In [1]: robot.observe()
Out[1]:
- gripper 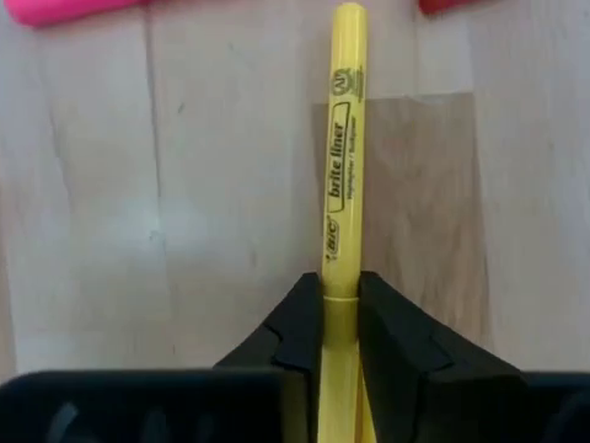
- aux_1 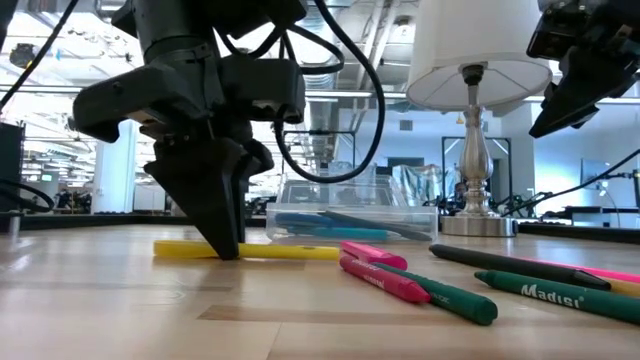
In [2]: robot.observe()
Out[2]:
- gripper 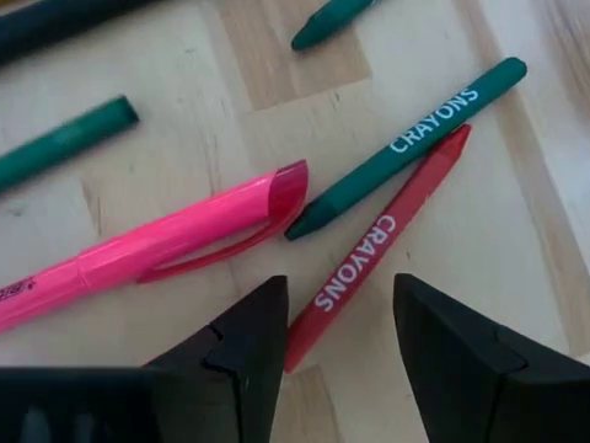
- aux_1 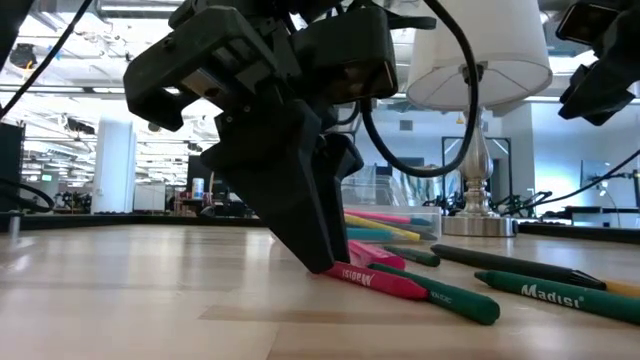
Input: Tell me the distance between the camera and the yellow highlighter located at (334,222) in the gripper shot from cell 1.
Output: 3in
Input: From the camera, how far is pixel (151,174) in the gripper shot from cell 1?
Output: 4in
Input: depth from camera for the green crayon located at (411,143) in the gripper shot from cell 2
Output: 4in
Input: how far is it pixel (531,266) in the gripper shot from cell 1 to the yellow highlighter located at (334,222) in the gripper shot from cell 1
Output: 2in
